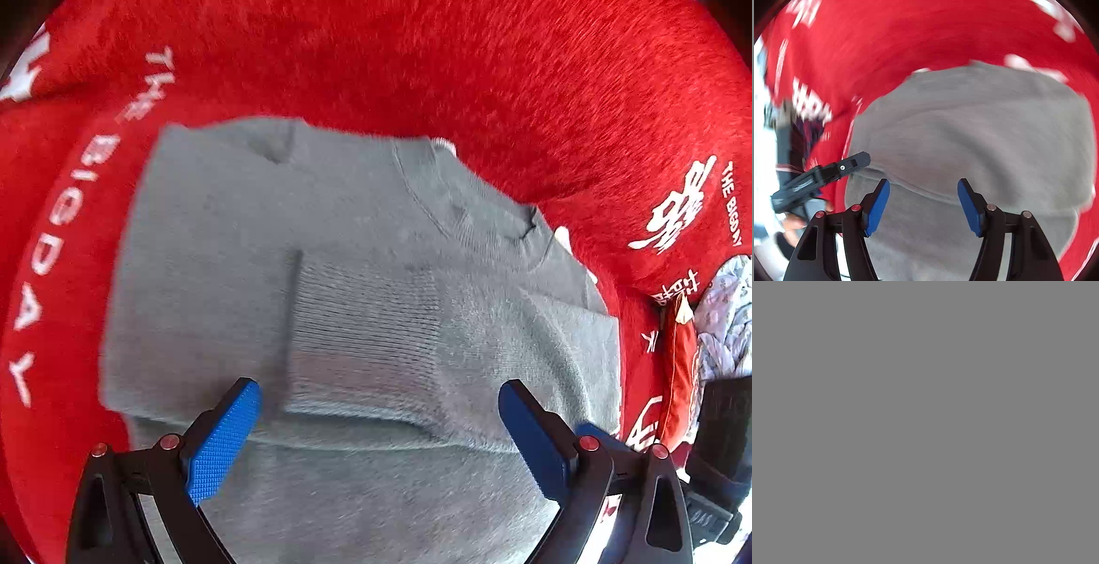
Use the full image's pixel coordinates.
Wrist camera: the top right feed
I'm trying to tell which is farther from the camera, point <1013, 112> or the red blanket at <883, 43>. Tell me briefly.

The red blanket at <883, 43> lies farther out.

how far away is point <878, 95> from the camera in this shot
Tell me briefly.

I'd say 35.0 centimeters.

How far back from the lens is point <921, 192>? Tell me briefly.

Roughly 17.5 centimeters.

